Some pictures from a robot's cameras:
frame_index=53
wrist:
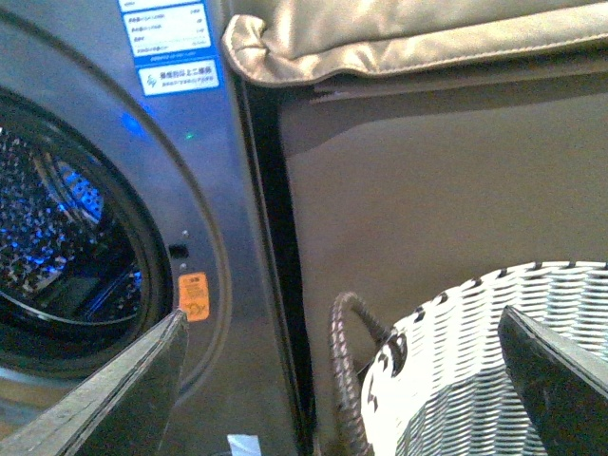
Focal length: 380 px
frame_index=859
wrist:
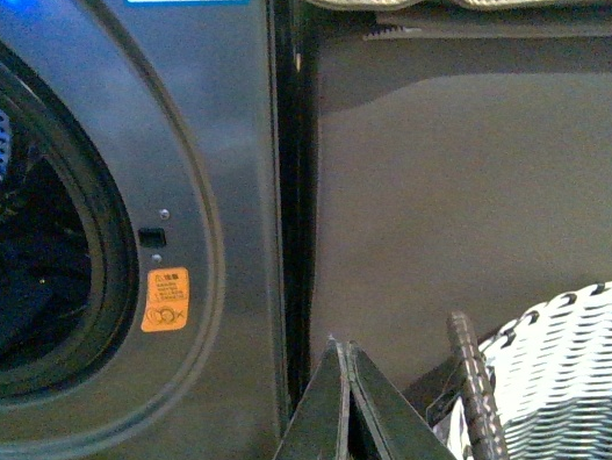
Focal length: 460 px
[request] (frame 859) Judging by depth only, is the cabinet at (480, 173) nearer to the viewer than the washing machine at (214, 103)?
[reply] Nope
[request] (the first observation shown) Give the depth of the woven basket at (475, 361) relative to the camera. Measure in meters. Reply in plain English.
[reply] Roughly 0.391 m from the viewpoint.
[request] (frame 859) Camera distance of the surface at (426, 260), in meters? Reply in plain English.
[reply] The camera is 0.343 m from the surface at (426, 260).
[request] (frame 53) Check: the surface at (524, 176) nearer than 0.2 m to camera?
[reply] Nope
